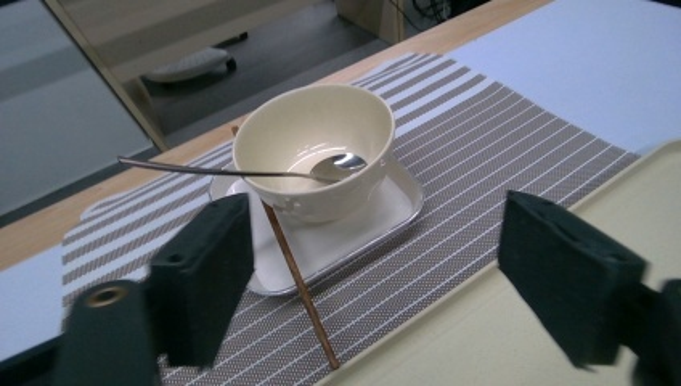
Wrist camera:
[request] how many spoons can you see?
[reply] just one
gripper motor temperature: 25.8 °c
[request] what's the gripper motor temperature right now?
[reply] the gripper motor is at 25.8 °c.
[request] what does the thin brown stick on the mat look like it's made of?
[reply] it looks like it's made of wood.
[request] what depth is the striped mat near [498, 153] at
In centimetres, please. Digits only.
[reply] 30.3
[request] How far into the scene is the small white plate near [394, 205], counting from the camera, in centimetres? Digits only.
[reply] 28.3
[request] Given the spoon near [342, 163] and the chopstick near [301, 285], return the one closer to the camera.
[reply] chopstick
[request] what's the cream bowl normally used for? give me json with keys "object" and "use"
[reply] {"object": "bowl", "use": "holding food such as soup or cereal"}
